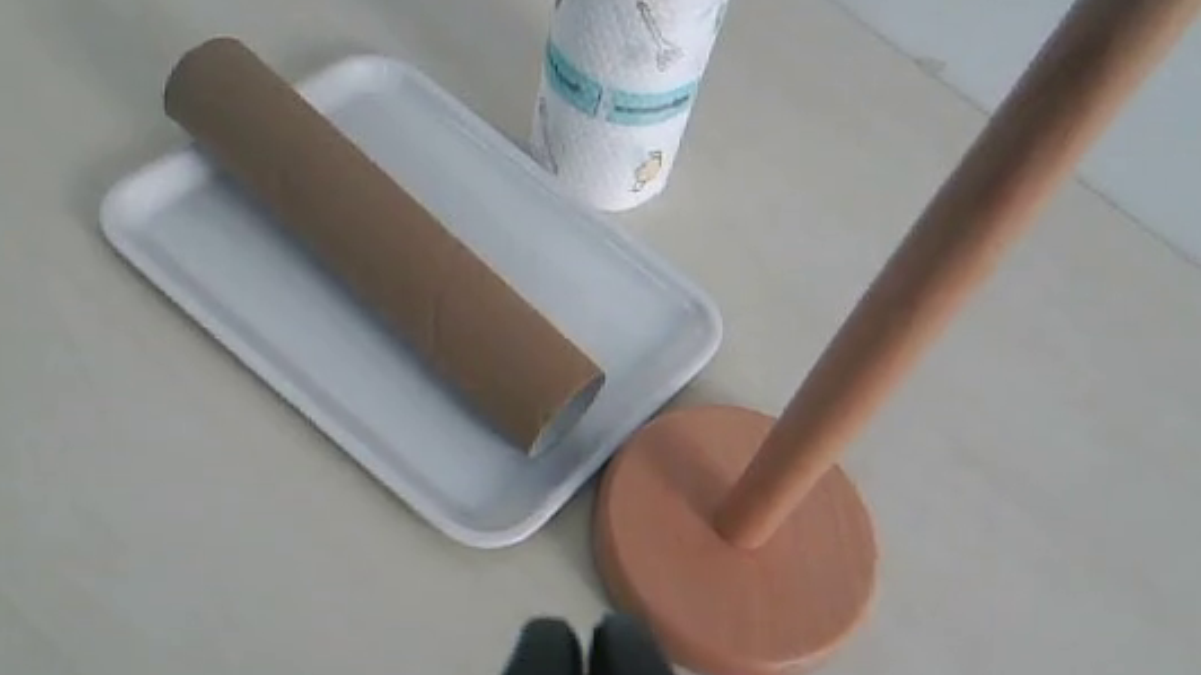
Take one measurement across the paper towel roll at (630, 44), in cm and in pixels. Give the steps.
Real span: about 7.6 cm
Edges: (552, 24), (705, 64)
Span in the image = sqrt((705 - 552)^2 + (64 - 24)^2) = 158 px
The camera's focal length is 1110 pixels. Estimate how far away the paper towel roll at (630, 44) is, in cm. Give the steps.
Depth = focal length * real span / span in the image = 1110 * 7.6 / 158 = 53.4 cm
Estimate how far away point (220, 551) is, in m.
0.45
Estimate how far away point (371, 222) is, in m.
0.50
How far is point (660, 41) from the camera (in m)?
0.52
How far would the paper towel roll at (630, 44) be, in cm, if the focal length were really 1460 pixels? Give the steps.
Depth = focal length * real span / span in the image = 1460 * 7.6 / 158 = 70.2 cm
